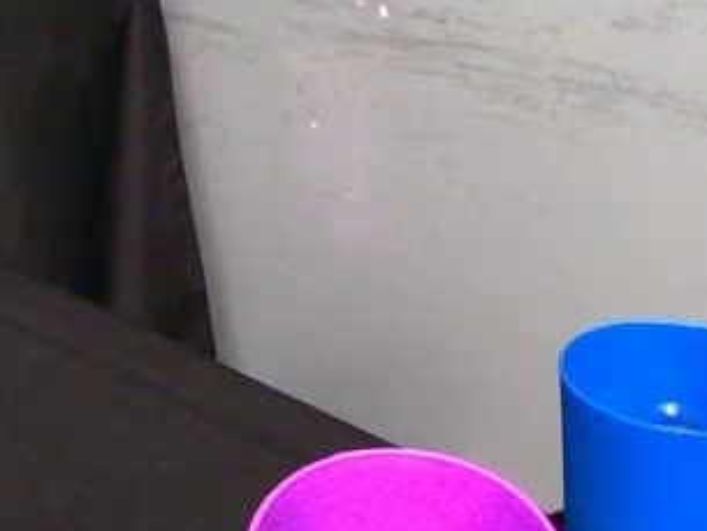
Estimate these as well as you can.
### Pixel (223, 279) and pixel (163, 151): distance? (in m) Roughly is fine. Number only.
0.17

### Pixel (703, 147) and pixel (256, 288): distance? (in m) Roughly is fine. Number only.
0.53

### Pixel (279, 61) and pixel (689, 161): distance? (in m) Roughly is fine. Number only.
0.41

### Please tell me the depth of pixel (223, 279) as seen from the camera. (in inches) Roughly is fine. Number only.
41

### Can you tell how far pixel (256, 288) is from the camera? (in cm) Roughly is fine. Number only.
102

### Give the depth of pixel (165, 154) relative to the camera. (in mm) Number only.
963

